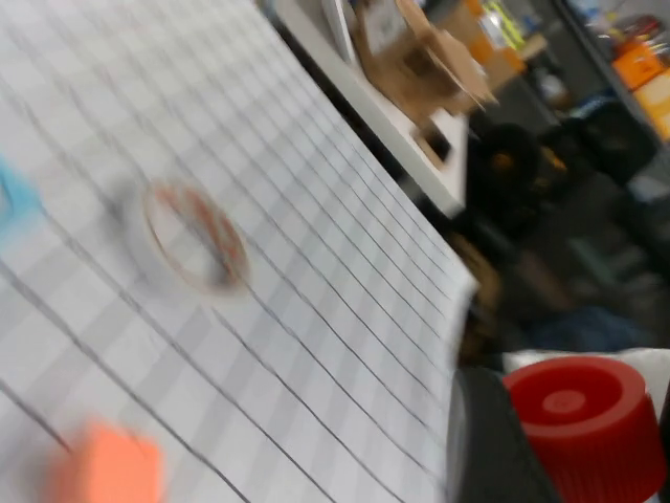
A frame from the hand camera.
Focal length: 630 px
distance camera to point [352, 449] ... 47 cm
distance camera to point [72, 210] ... 39 cm
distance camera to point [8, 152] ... 38 cm
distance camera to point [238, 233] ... 52 cm
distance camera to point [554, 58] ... 297 cm
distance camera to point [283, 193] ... 63 cm
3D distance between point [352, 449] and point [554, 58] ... 289 cm
